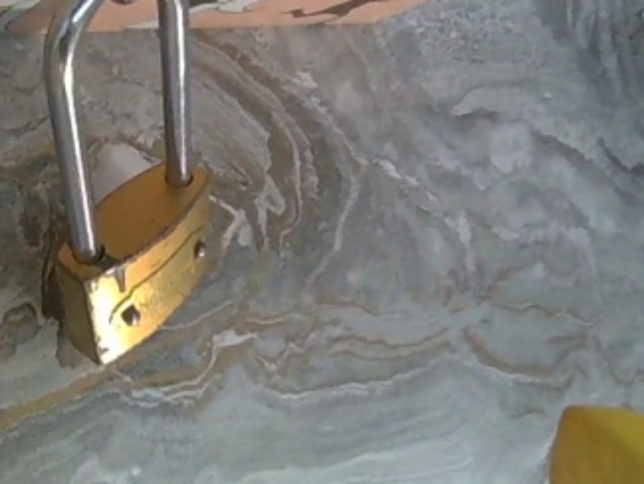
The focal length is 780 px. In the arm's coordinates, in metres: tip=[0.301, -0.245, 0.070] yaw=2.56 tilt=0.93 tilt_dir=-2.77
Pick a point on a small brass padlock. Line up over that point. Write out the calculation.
Small brass padlock: at (129, 260)
Spot straight below the gripper: (45, 430)
Gap right in the image ≈ 0.000 m
Gap up in the image ≈ 0.027 m
Image right, in the arm's axes = (cos(yaw), sin(yaw)) = (cos(2.56), sin(2.56)) = (-0.836, 0.549)
Image up, in the arm's axes = (-sin(yaw), cos(yaw)) = (-0.549, -0.836)
Move = gap right · image right + gap up · image up = 0.000 · (-0.836, 0.549) + 0.027 · (-0.549, -0.836) = (-0.015, -0.023) m
New position = tip + move = (0.301, -0.245) + (-0.015, -0.023) = (0.286, -0.268) m
Distance to move = √((-0.015)² + (-0.023)²) = 0.027 m
Lined up already (within 0.02 m)? 0.027 ≥ 0.02, so no
